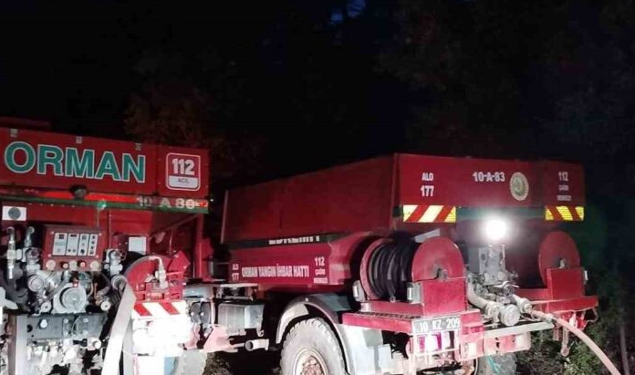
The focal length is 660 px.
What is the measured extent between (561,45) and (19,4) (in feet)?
52.8

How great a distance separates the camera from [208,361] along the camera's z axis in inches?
377

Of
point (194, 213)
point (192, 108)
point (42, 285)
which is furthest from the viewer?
point (192, 108)

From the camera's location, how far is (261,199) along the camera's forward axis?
715 cm

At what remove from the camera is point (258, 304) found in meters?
7.10

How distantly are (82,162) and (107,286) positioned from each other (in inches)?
46.5

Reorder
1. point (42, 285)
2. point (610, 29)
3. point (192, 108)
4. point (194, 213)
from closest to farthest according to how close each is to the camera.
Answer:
1. point (42, 285)
2. point (194, 213)
3. point (610, 29)
4. point (192, 108)

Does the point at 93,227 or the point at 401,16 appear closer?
the point at 93,227

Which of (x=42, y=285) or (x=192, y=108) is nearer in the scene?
(x=42, y=285)

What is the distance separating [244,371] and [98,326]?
340 centimetres

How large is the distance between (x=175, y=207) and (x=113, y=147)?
0.89 m

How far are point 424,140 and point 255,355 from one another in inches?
164

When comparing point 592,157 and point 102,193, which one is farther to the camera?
point 592,157

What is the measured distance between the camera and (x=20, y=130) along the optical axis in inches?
232

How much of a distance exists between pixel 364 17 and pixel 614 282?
8.64m

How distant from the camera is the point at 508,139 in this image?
962cm

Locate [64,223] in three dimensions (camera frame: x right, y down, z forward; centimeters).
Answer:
(-243, 34, 631)

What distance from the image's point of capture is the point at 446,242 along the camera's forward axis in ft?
17.4

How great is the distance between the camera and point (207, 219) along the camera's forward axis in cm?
836

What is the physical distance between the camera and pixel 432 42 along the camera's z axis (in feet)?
31.3

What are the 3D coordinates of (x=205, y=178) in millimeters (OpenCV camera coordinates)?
(-1185, -93, 7022)

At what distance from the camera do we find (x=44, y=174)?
5975 mm

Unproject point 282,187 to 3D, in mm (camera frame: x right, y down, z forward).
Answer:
(-361, 3, 6796)
